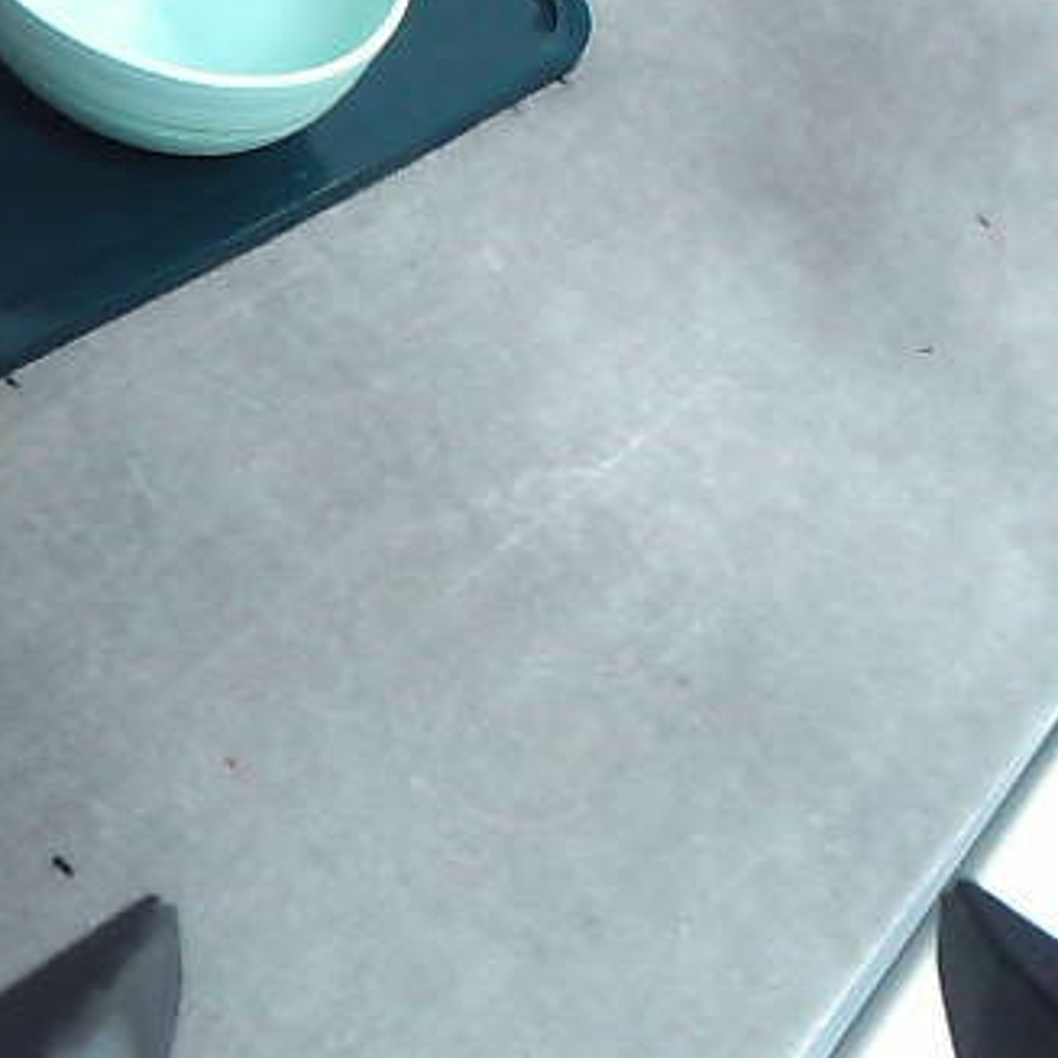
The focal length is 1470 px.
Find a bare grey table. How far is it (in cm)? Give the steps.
Pixel: (574, 545)
Opposite edges: (169, 298), (907, 913)
Apparent span = √((907 - 169)² + (913 - 298)²) = 961 px
True span ≈ 25.8 cm
Distance from the camera = focal length · true span / apparent span = 1470 · 25.8 / 961 = 39.5 cm
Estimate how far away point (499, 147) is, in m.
0.463
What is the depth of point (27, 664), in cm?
33.4
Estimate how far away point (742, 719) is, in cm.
40.3
